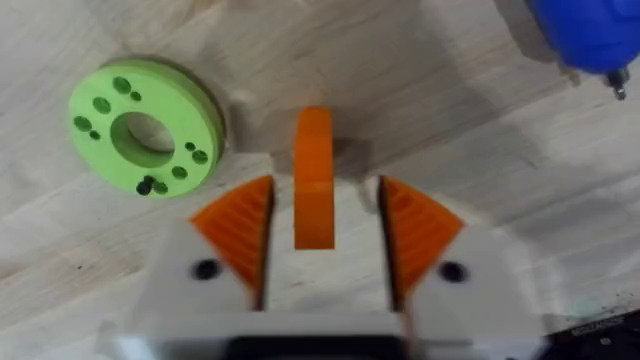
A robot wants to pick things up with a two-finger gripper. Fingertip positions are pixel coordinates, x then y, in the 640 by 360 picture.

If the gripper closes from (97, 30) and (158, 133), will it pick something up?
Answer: Yes

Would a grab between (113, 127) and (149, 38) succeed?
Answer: No

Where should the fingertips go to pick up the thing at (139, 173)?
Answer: [[76, 61], [151, 125]]

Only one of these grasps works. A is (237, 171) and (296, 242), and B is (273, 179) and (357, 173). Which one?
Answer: B

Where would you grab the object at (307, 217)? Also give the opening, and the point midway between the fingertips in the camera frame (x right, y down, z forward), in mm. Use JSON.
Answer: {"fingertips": [[276, 182], [355, 178]], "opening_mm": 41, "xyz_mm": [-4, 3, 189]}

